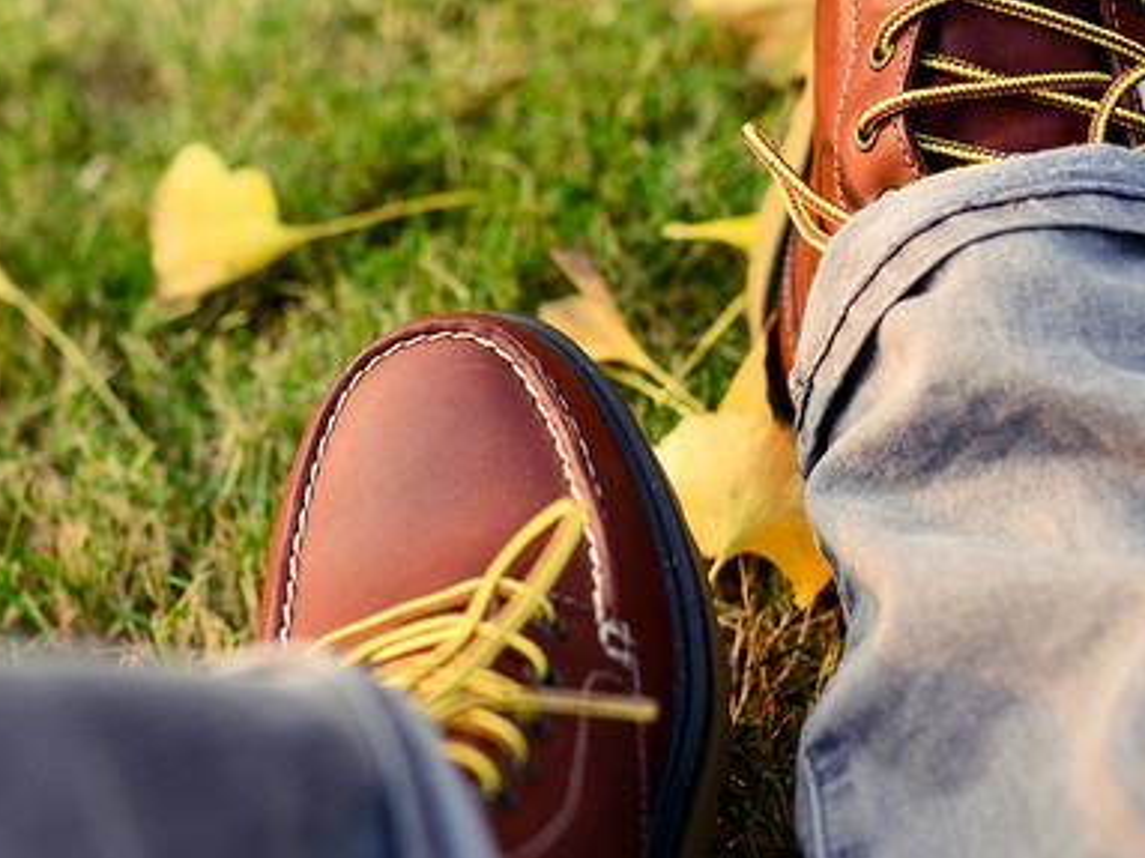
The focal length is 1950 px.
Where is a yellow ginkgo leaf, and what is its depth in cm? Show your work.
Position in the image: (234, 225)
Edges: (150, 234), (461, 198)
Size in pixels = sqrt((461 - 150)^2 + (234 - 198)^2) = 313 px
Real size: about 7.8 cm
Distance from the camera = focal length * real size / size in pixels = 1950 * 7.8 / 313 = 48.6 cm
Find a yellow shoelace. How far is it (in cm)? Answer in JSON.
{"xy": [1017, 1], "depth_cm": 45.4}
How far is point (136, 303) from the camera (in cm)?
50.9
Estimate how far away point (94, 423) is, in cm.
48.5
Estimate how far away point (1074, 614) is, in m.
0.333
